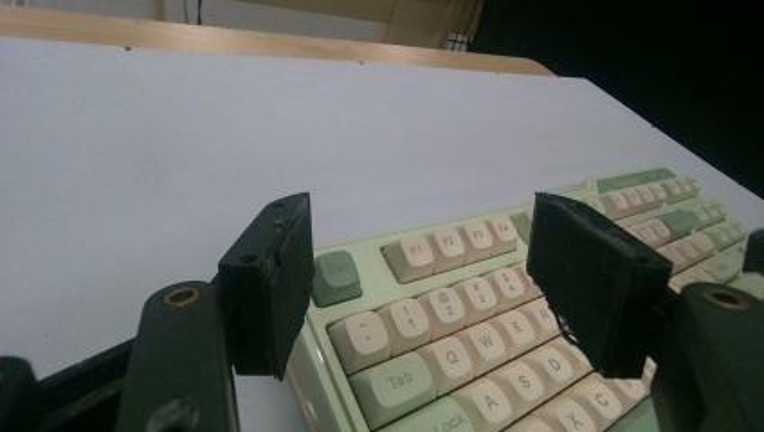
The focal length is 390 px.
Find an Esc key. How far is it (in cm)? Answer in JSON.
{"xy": [336, 276], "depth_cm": 14.2}
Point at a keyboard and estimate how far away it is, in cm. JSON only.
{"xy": [469, 332], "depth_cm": 14.9}
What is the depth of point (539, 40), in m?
1.253
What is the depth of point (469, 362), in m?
0.140
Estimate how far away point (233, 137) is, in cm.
24.2
